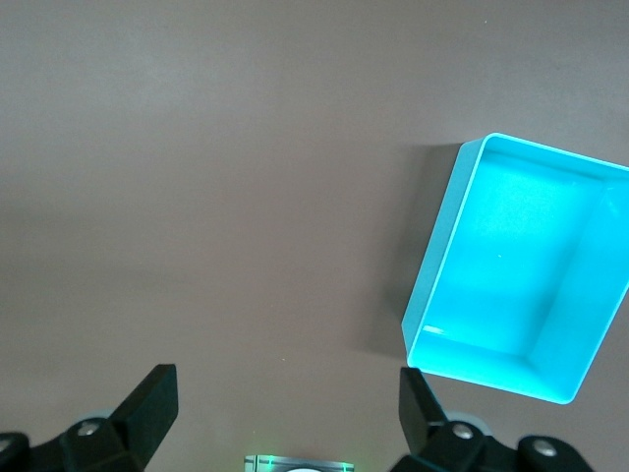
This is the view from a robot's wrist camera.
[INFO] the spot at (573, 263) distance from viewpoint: 56.6 centimetres
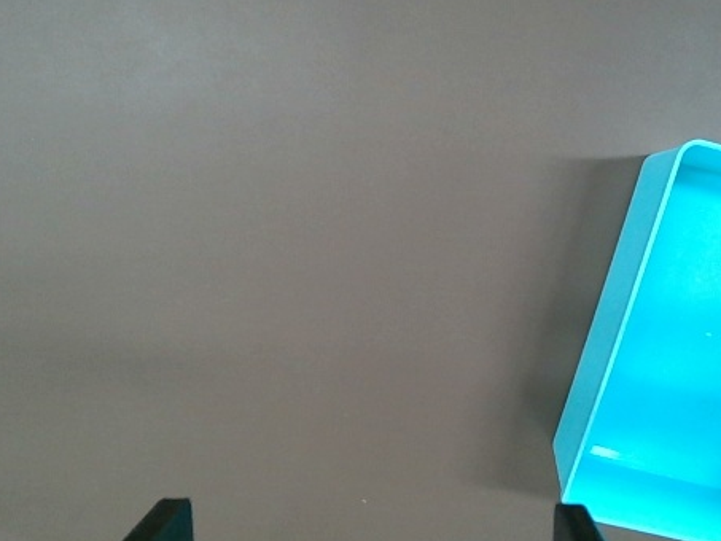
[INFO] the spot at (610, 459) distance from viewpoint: 58.5 centimetres
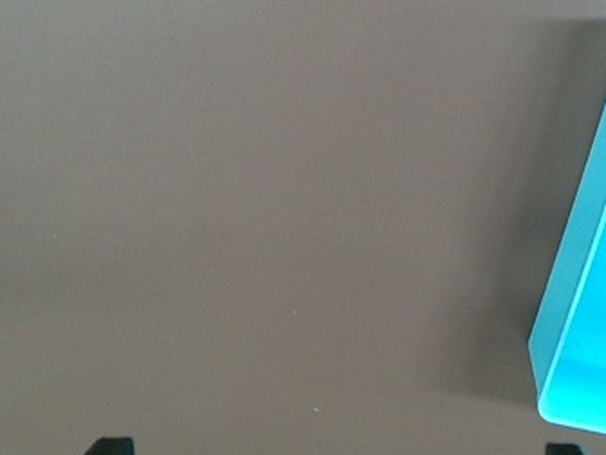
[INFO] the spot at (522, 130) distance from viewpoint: 55.2 centimetres
